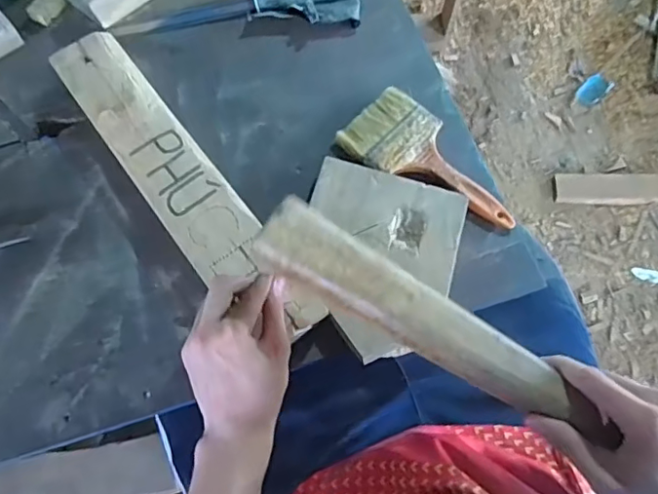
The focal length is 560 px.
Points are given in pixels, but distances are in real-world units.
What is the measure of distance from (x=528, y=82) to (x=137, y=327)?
54.75 inches

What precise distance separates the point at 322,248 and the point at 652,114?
148.8 cm

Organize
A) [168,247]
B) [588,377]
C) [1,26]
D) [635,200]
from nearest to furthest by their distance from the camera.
[588,377]
[168,247]
[1,26]
[635,200]

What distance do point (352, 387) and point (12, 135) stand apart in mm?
432

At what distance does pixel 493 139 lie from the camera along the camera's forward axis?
1.503 metres

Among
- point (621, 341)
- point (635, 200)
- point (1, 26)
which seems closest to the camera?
point (1, 26)

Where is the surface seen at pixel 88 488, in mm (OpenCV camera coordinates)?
(-478, 480, 1082)

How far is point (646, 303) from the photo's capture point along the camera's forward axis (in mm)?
1316

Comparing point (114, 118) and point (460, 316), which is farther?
point (114, 118)

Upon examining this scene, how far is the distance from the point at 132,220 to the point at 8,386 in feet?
0.611

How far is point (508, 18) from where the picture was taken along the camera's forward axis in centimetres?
166.8

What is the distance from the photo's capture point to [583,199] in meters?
1.440

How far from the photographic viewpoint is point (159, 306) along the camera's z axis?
1.689 feet

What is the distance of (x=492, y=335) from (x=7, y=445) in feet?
1.351

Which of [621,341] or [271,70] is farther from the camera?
[621,341]

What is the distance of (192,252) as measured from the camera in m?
0.497

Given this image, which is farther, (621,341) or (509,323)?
(621,341)

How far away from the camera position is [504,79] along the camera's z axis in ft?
5.145

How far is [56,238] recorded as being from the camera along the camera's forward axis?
0.541m

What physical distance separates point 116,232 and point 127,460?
74.4 cm

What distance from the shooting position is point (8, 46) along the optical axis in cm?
61.8

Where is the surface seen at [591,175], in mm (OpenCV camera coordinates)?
(662, -179, 1444)

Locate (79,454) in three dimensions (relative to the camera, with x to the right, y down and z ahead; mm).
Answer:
(-505, 420, 1103)
